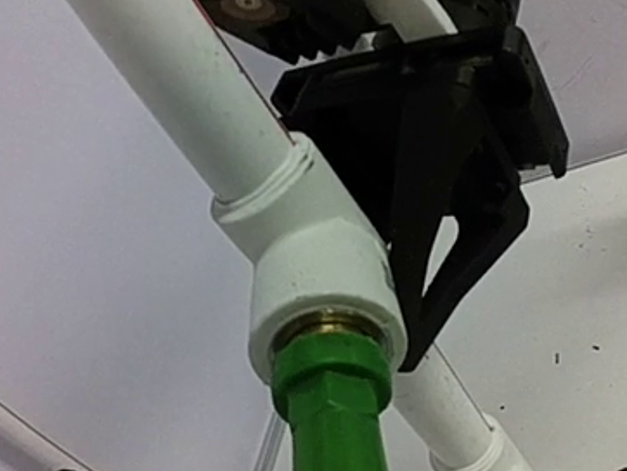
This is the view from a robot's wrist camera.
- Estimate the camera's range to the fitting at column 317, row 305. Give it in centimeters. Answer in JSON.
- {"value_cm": 13.1}
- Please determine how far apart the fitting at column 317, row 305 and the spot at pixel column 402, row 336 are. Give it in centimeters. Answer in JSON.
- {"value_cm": 2.3}
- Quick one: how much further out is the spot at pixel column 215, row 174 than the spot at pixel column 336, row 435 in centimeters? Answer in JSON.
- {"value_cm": 2.9}
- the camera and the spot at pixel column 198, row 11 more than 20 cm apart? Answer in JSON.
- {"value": false}
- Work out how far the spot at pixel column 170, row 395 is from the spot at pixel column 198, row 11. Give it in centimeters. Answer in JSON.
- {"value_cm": 63.4}
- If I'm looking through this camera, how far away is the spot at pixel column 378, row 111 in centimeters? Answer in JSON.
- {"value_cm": 18.4}
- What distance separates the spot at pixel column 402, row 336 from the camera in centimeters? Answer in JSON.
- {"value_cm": 13.7}
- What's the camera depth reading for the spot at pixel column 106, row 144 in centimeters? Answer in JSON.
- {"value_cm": 70.3}
